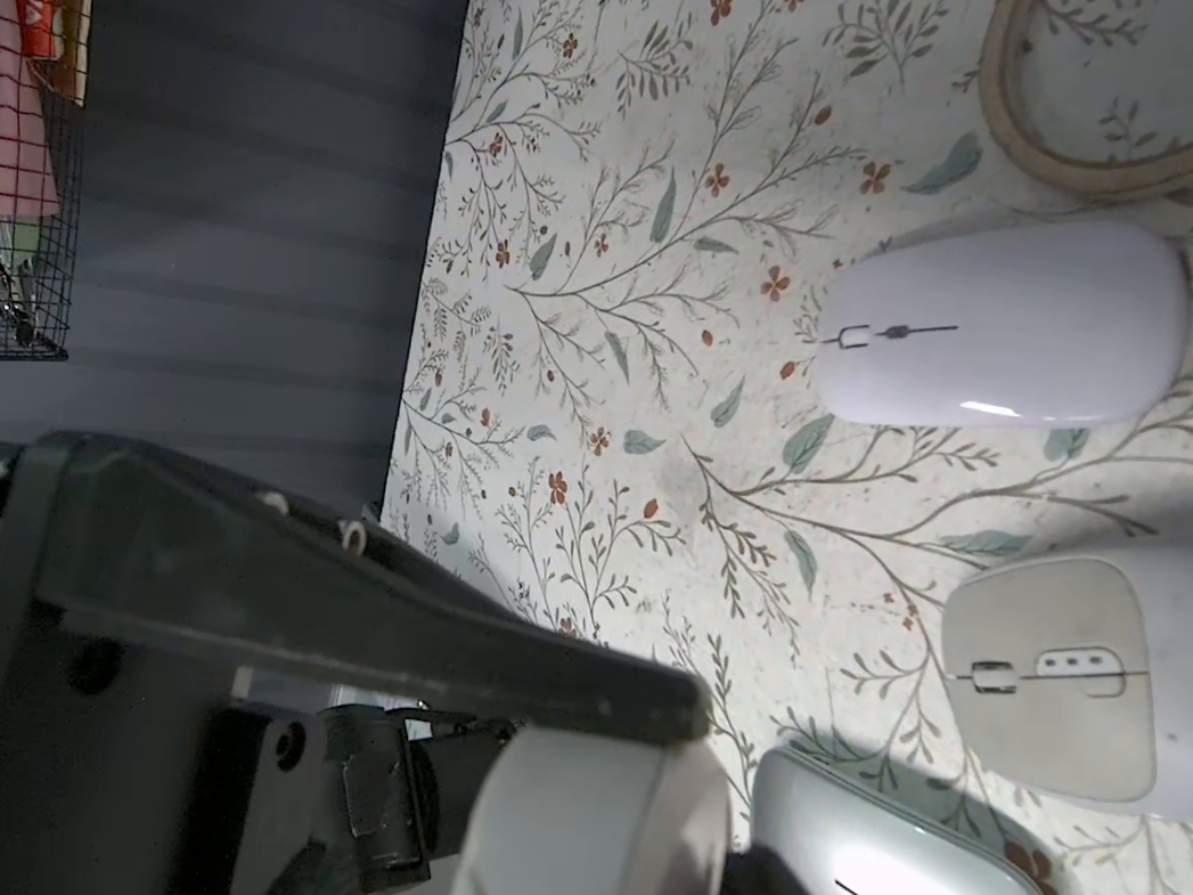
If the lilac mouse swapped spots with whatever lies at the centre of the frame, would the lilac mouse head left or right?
left
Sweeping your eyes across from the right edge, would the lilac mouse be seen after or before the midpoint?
before
